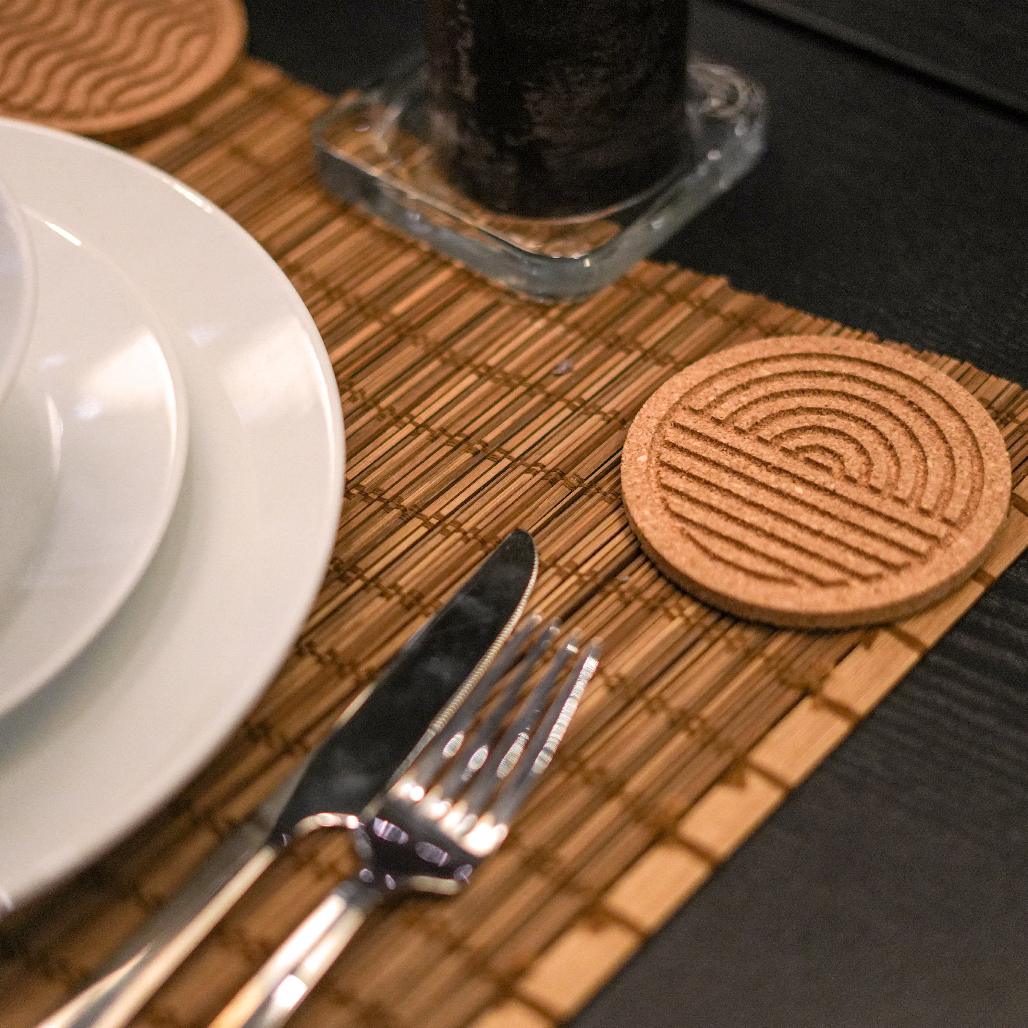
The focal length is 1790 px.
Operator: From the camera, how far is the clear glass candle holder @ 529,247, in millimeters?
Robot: roughly 511 mm
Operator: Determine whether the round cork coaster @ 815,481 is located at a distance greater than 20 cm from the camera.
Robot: yes
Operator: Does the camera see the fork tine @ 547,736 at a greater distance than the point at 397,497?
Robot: no
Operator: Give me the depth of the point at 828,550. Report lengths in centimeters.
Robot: roughly 41.9 cm
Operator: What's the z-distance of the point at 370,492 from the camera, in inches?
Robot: roughly 18.0 in
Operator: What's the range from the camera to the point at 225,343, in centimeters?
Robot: roughly 42.9 cm
